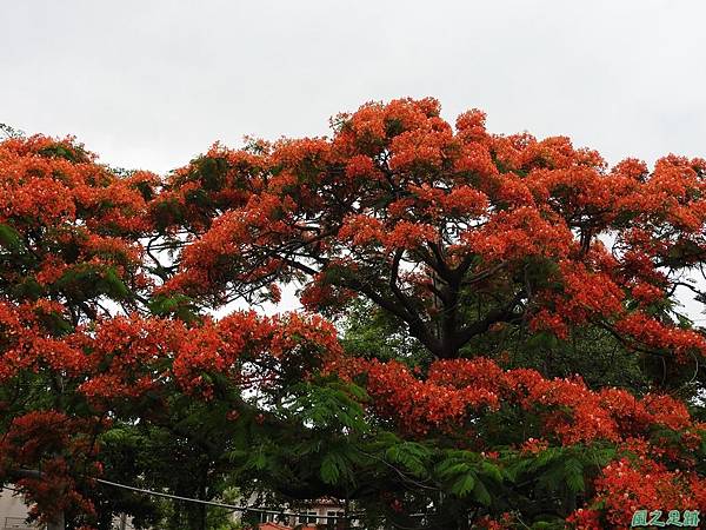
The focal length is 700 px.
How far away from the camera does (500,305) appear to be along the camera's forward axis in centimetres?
1095

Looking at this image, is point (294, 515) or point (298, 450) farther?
point (294, 515)

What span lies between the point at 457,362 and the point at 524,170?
3.65 m

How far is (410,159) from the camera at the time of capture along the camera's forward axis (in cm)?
905

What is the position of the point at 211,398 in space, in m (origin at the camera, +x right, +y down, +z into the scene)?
(-1.42, 1.34, 6.99)

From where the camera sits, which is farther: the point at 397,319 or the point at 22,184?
the point at 397,319

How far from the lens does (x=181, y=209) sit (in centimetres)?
1112

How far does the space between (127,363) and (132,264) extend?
2.52m

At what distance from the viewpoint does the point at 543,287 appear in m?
8.69

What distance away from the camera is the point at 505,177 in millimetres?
9602

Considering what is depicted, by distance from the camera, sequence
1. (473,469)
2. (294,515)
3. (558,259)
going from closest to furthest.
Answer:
(473,469), (558,259), (294,515)

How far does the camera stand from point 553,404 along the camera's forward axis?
7859mm

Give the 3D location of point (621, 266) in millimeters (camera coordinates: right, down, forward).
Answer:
(3964, 26, 10273)

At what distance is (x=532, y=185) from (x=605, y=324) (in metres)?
2.15

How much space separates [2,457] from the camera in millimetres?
9578

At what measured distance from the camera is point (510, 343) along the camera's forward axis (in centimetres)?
1189

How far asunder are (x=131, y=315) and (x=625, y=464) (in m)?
4.99

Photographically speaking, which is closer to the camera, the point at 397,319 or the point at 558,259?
the point at 558,259

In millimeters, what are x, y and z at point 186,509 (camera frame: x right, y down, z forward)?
(-5287, 7753, 22125)

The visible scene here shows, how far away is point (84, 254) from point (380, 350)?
9.10 metres

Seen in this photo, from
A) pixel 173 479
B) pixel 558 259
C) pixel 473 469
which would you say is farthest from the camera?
pixel 173 479

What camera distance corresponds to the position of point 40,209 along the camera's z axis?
8.78 metres

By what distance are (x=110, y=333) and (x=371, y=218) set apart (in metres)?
3.66
